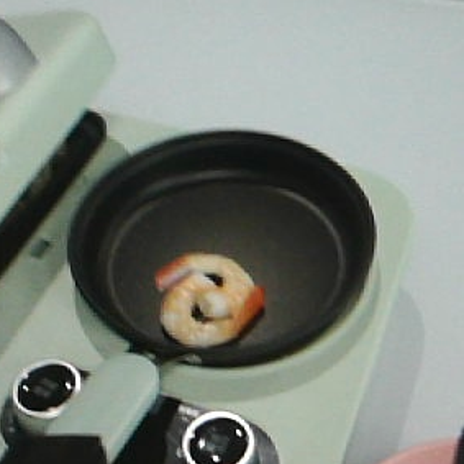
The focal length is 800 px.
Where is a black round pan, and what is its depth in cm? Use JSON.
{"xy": [258, 199], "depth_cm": 48.3}
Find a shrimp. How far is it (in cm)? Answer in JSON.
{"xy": [210, 304], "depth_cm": 41.1}
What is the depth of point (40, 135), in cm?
42.5
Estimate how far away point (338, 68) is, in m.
0.676
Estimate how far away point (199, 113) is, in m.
0.638
